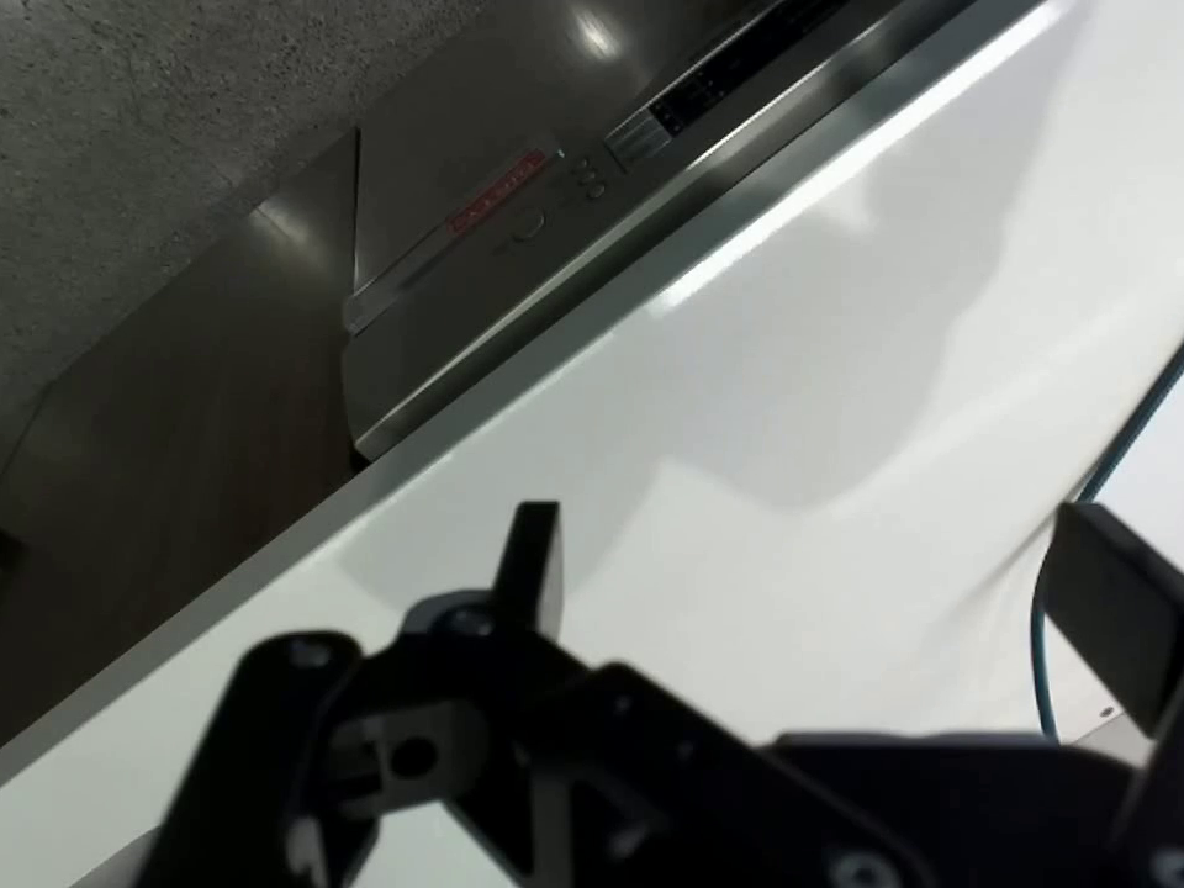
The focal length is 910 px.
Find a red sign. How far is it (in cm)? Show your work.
Location: (528, 164)
Edges: (450, 231), (544, 153)
Size in pixels = √((544 − 450)² + (231 − 153)²) = 122 px
Actual size ≈ 7.8 cm
Distance = focal length × actual size / size in pixels = 910 × 7.8 / 122 = 58.2 cm
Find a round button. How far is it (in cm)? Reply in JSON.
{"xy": [528, 226], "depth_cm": 50.2}
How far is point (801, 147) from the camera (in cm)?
43.8
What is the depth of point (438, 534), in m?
0.480
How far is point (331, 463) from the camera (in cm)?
52.3
